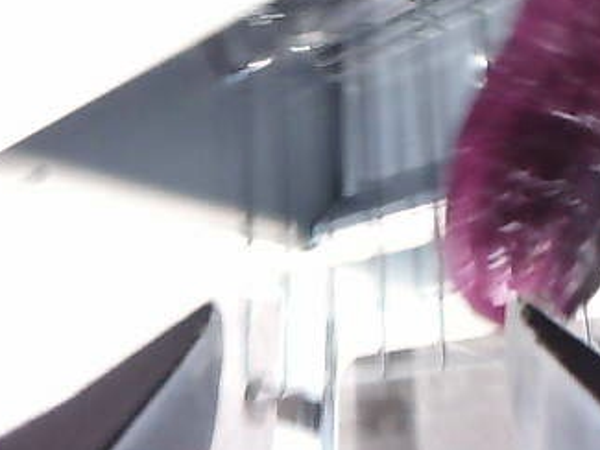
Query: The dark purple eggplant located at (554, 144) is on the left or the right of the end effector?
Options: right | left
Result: right
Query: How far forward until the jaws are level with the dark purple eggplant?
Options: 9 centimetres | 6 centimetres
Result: 6 centimetres
